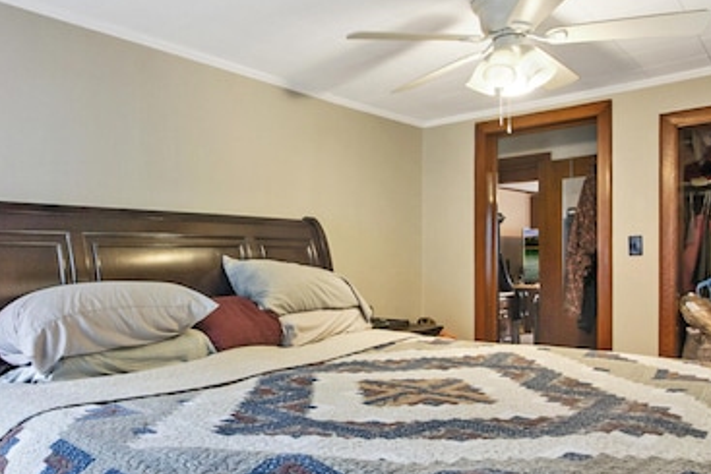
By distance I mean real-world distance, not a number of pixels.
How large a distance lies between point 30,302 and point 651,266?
346 cm

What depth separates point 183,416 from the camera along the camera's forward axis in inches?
53.7

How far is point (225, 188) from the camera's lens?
3.12 m

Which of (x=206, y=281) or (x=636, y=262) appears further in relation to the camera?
(x=636, y=262)

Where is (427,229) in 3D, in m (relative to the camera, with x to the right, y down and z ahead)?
(0.55, -0.05, 4.66)

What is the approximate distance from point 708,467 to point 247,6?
2276 millimetres

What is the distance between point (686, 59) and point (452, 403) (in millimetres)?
2775

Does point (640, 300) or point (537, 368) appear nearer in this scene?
point (537, 368)

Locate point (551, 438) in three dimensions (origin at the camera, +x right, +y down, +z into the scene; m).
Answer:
(0.42, 0.44, 1.27)

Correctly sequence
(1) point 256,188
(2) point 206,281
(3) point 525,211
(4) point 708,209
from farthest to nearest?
(3) point 525,211, (4) point 708,209, (1) point 256,188, (2) point 206,281

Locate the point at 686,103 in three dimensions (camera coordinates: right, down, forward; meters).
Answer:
(1.94, -0.78, 3.65)

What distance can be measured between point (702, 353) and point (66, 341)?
3.61 meters

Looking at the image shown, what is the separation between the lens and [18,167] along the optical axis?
7.47ft

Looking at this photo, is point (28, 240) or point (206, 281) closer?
point (28, 240)

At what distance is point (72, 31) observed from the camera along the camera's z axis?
2.49 meters

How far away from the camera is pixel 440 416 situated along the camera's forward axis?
1.43 metres

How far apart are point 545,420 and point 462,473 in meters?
0.47

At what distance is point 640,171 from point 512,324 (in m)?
2.75

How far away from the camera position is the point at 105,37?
2.61 metres

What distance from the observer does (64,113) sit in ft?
8.01

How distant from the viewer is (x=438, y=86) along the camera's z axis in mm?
3730

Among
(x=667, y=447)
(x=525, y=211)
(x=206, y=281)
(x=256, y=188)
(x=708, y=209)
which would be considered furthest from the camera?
(x=525, y=211)

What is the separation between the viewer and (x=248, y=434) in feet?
4.07
